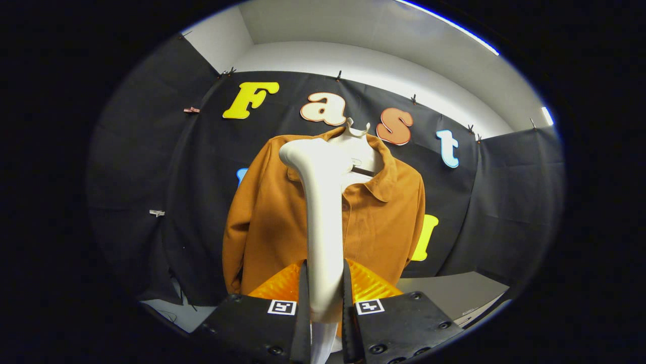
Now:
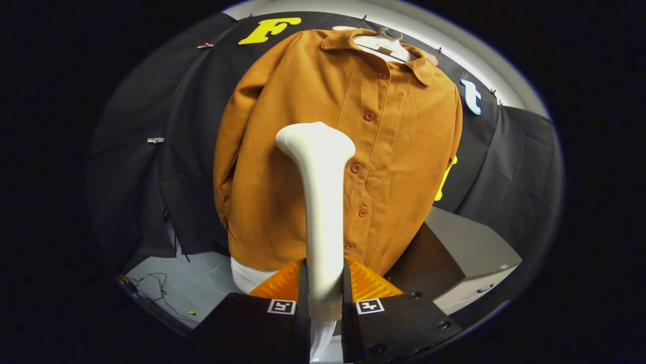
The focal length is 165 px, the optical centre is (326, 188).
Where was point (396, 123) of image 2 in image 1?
[356, 246]
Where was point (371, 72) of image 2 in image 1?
hidden
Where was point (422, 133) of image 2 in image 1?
[380, 247]
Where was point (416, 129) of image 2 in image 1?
[374, 246]
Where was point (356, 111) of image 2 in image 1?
hidden
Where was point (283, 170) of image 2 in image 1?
hidden
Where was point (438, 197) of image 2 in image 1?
[424, 257]
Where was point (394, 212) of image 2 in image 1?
hidden
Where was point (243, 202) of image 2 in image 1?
hidden
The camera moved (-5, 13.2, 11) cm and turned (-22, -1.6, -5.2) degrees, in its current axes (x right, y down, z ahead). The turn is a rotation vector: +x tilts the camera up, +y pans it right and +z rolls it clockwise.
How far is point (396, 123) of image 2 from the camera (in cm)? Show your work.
Same point in image 1: (356, 246)
Lens distortion: too large to triangulate
Depth: about 22.6 cm
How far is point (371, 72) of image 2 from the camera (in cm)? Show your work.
Same point in image 1: hidden, so can't triangulate
Depth: about 19.6 cm
